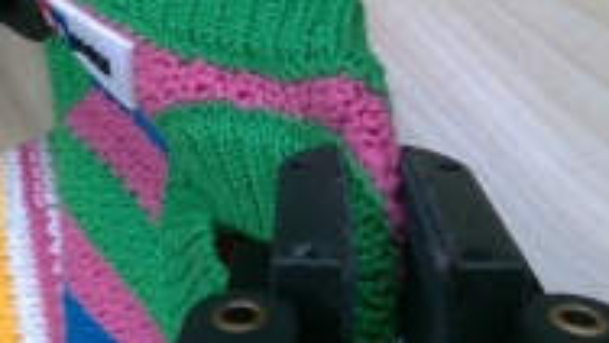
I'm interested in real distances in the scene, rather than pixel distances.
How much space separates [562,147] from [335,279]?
14.6cm

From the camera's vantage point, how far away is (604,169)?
0.639 feet

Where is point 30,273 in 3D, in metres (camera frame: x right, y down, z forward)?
(-0.079, 0.029, 0.203)

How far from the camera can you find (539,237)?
18.9 centimetres

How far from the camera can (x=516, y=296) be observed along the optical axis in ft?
0.24

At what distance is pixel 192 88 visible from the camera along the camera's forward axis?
122 mm

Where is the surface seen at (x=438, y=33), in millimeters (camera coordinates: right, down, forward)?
(43, -45, 227)

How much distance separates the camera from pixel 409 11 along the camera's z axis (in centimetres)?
23.4

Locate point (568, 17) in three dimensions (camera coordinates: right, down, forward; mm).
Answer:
(83, -48, 220)

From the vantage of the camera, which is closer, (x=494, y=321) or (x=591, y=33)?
(x=494, y=321)

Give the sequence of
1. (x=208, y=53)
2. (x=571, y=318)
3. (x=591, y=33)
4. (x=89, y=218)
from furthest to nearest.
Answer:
(x=591, y=33) → (x=89, y=218) → (x=208, y=53) → (x=571, y=318)

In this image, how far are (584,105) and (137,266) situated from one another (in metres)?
0.13

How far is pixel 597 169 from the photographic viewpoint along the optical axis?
0.20 meters

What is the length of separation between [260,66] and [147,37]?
0.083ft

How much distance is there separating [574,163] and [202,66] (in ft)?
0.40

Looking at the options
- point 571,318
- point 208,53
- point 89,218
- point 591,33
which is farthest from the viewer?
point 591,33

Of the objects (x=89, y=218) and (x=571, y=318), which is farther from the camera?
(x=89, y=218)

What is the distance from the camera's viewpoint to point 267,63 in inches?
4.61

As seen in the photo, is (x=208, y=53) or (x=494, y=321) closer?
(x=494, y=321)

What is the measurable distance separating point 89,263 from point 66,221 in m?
0.02

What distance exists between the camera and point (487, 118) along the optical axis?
0.21m

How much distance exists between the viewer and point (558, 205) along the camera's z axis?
7.58 inches
